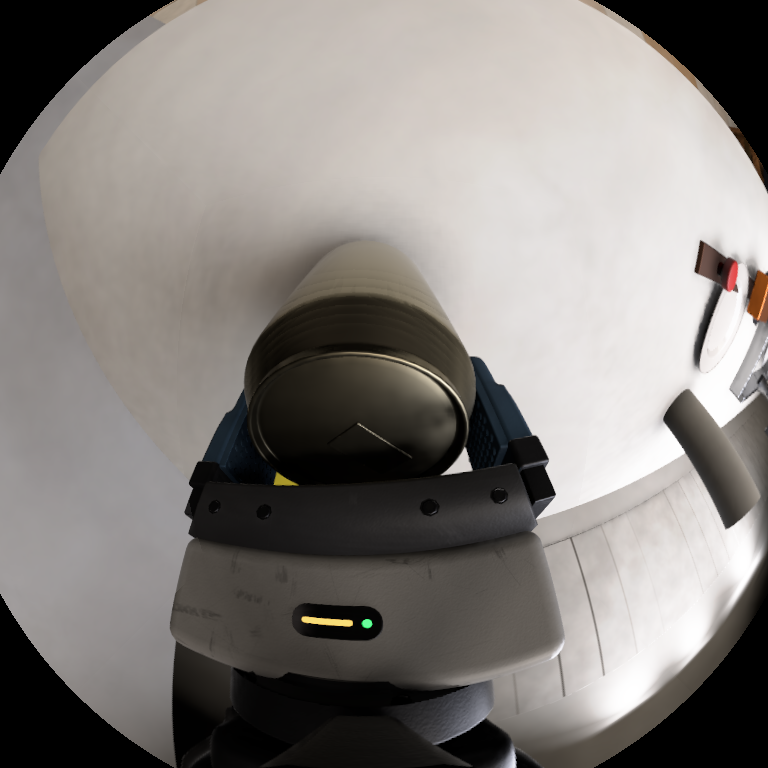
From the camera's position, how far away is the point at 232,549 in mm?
50

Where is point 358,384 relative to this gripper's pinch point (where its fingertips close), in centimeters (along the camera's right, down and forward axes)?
(0.4, -0.7, -6.7)

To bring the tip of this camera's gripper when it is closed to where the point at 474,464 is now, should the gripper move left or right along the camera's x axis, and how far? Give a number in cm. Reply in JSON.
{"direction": "right", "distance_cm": 5.0}

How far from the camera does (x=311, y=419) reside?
71mm

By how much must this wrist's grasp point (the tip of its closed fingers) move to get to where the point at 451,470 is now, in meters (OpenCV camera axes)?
(0.098, 0.105, 0.190)

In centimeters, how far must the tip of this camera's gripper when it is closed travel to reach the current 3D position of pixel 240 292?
12.8

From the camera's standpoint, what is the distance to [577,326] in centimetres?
19.3

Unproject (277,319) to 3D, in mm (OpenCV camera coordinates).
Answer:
(-29, -17, 66)

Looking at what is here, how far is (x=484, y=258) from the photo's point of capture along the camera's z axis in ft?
0.525

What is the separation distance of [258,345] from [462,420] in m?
0.061

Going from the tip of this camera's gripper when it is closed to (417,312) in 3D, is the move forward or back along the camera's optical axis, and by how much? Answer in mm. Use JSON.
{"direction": "back", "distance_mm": 66}

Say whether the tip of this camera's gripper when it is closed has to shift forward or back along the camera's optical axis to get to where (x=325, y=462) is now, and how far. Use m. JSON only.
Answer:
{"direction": "back", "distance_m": 0.046}

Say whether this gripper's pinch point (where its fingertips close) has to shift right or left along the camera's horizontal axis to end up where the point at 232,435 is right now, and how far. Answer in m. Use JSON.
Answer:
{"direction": "left", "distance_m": 0.051}

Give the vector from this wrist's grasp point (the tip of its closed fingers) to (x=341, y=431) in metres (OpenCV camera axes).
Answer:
(-0.002, 0.007, -0.056)

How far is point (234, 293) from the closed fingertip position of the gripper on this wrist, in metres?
0.132

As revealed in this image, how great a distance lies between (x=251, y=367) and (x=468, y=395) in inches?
2.50

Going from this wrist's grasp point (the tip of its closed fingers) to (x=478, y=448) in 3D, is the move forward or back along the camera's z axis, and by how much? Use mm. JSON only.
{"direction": "back", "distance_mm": 31}

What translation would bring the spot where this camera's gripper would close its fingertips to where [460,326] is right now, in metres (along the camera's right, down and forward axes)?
(0.069, -0.051, 0.063)

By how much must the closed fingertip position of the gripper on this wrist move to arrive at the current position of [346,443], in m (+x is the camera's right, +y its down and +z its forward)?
(-0.001, 0.010, -0.055)

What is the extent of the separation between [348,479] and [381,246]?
0.380ft
